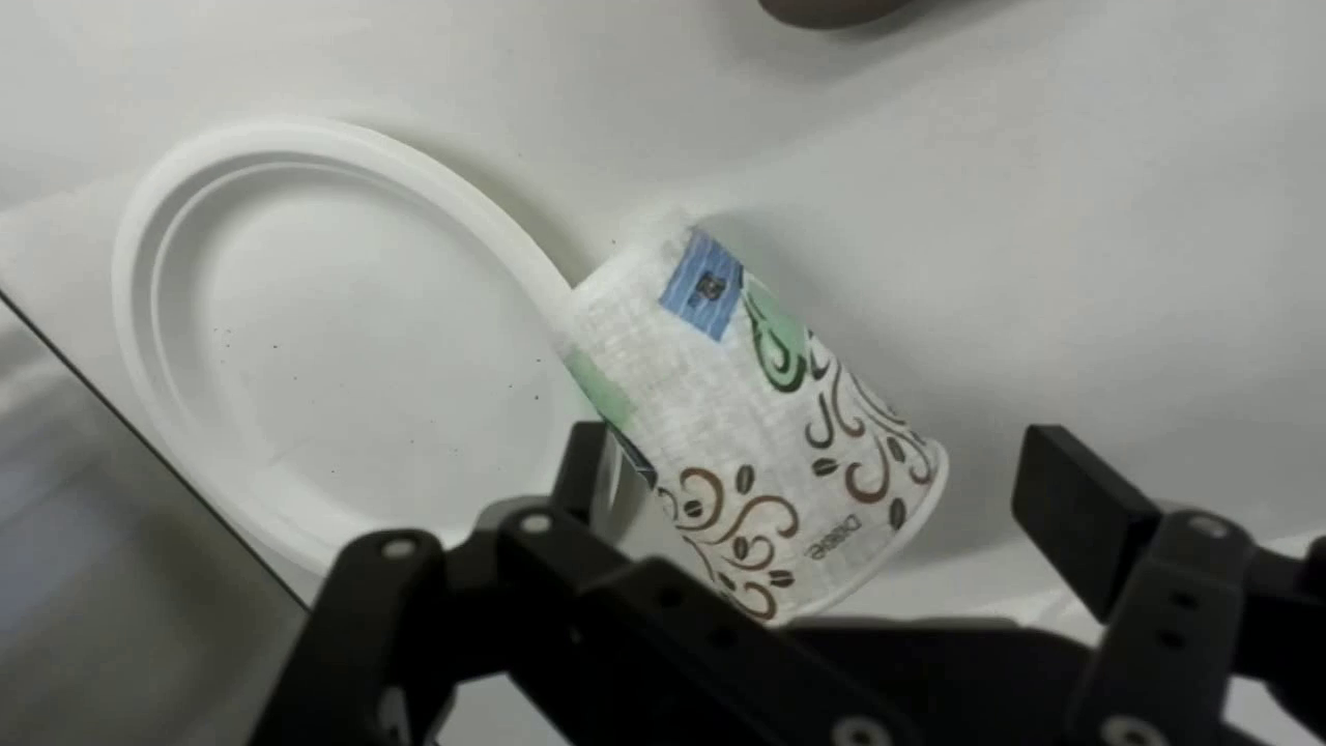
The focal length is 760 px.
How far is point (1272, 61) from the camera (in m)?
0.199
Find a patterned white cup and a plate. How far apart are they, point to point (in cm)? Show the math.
Patterned white cup: at (746, 414), depth ≈ 20.8 cm
Plate: at (352, 342), depth ≈ 32.4 cm
Offset in the image plane ≈ 15.8 cm
Depth offset = 32.4 - 20.8 = 11.6 cm
Straight-line distance = √(offset in the image plane² + depth offset²) = √(15.8² + 11.6²) = 19.6 cm
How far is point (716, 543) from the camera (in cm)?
21.8
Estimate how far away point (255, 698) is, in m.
0.398
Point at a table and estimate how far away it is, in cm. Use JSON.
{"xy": [1088, 260], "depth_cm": 23.4}
